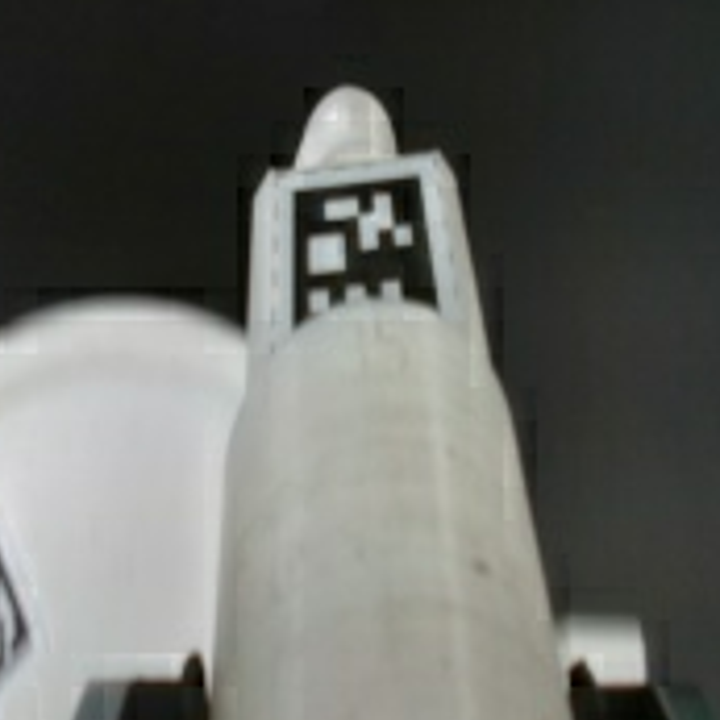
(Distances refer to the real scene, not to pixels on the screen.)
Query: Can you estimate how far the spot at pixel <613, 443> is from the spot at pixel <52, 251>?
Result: They're about 0.187 m apart.
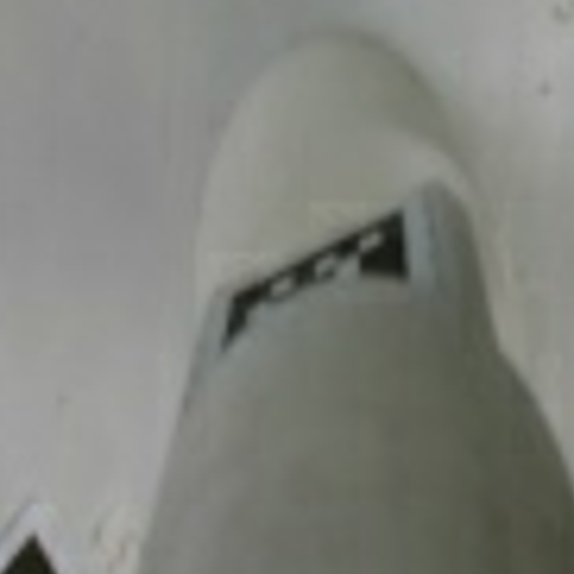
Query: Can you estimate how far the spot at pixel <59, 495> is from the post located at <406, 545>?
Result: They're about 0.105 m apart.
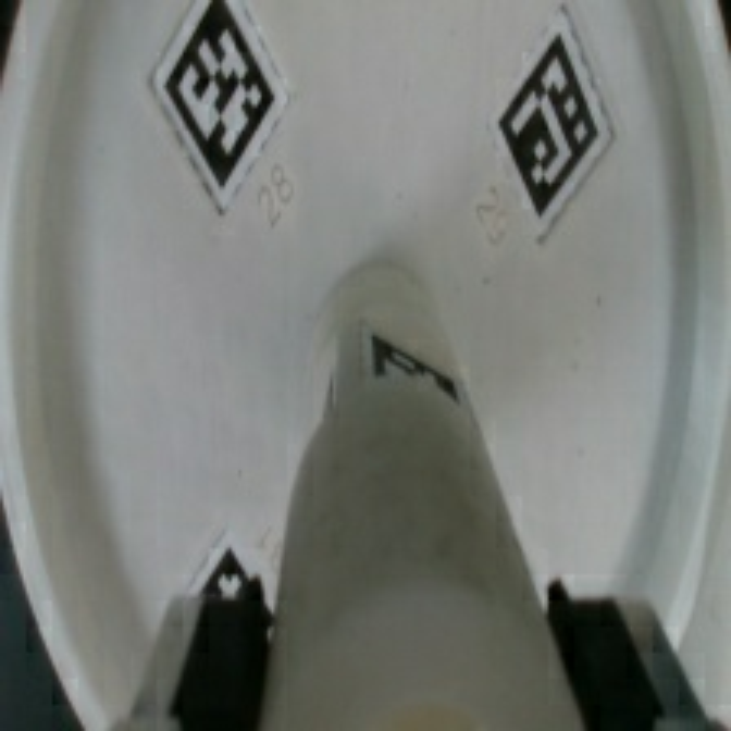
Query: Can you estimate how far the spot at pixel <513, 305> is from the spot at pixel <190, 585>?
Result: They're about 0.107 m apart.
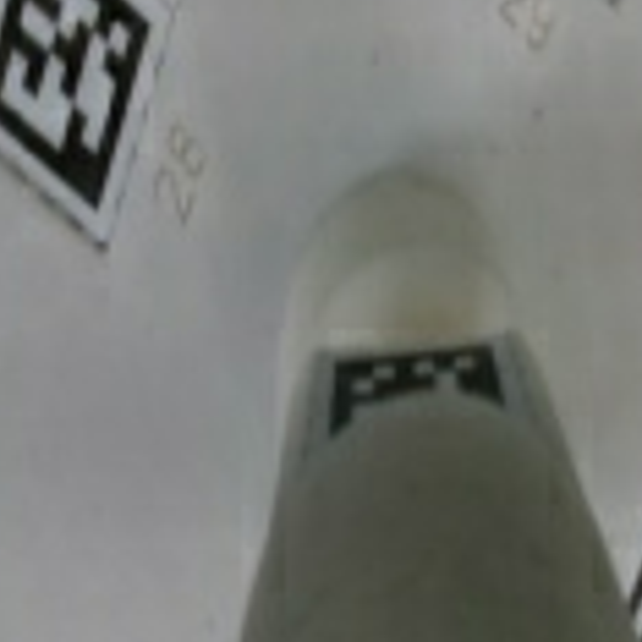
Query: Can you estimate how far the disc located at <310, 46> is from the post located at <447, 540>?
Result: They're about 0.075 m apart.
